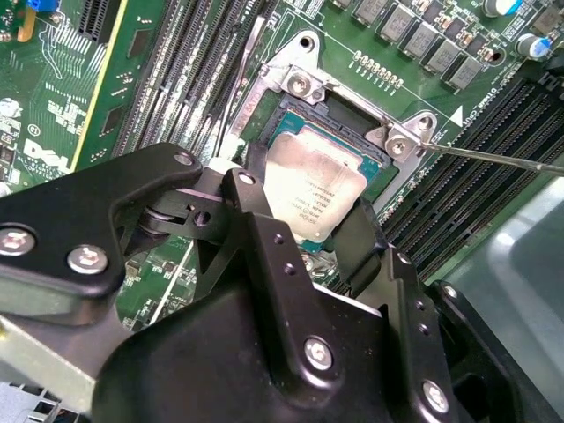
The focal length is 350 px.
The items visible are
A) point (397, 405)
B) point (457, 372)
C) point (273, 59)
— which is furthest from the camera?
point (273, 59)

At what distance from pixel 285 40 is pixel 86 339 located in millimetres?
113

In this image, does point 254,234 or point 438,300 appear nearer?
point 254,234

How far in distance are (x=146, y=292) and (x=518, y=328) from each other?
179 millimetres

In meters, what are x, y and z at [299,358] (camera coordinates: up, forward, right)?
(-0.026, 0.061, 0.003)

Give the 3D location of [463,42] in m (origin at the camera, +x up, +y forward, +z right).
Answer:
(0.060, 0.124, 0.066)

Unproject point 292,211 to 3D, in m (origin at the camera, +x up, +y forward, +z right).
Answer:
(-0.001, 0.155, 0.005)

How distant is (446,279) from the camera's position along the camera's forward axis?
177mm

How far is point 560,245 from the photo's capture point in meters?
0.139

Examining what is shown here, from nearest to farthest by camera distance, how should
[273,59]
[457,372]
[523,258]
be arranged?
[457,372] → [273,59] → [523,258]

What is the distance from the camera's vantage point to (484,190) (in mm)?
152

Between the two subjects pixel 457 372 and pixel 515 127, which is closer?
pixel 457 372

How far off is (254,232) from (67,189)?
43 millimetres

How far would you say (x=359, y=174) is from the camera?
0.146 meters

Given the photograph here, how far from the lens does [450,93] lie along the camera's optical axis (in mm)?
134

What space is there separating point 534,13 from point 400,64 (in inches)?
1.83

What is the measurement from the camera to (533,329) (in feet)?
0.429

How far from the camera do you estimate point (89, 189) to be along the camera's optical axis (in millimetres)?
78

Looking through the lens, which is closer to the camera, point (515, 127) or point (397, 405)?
point (397, 405)

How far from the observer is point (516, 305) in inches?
5.56

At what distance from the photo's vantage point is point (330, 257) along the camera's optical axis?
0.569 ft

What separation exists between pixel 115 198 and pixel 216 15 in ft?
0.264

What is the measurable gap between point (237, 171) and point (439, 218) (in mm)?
99
